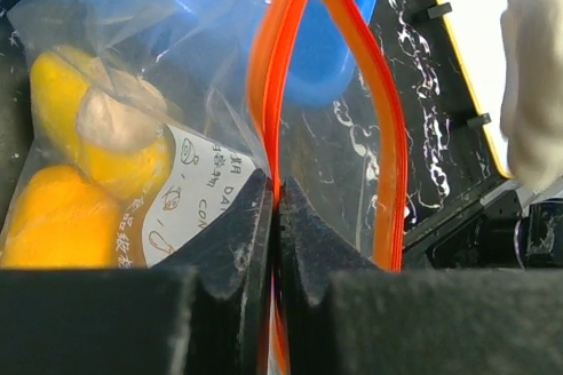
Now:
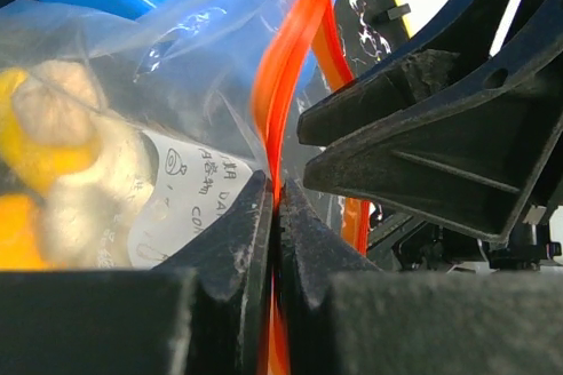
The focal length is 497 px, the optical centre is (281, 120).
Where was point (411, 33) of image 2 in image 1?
[451, 33]
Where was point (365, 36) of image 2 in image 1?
[404, 35]
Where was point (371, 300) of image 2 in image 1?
on the gripper
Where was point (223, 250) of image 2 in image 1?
on the gripper
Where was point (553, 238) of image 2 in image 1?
out of view
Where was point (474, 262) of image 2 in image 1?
[510, 269]
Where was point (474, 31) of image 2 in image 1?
moved
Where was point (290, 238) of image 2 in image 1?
on the gripper
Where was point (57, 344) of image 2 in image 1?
on the gripper
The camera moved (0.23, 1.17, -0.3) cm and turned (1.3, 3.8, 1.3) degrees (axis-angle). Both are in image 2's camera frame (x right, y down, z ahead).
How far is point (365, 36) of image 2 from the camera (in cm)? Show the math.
In image 1: (404, 35)
Lens distortion: small
Corrected for the turn = (404, 35) rotated by (-1.3, -3.8, -1.3) degrees = (367, 45)
Disparity in y = 45 − 36 = 9 px, too small to triangulate
Depth ≈ 61.5 cm
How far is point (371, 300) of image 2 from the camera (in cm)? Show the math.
In image 1: it moves with the camera, so can't triangulate
Depth ≈ 3.2 cm
